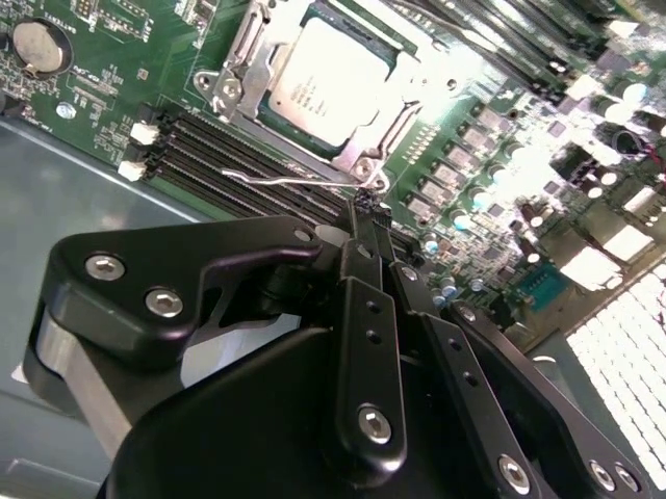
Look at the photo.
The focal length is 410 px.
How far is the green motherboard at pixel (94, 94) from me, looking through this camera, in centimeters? 18.9 cm.
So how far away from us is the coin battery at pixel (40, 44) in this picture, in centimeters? 17.2 cm.
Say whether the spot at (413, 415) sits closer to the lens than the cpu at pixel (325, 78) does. Yes.
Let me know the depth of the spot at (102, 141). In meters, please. 0.201 m.
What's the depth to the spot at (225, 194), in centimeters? 21.1 cm.
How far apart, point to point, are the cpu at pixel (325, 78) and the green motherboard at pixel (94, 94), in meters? 0.108 m.
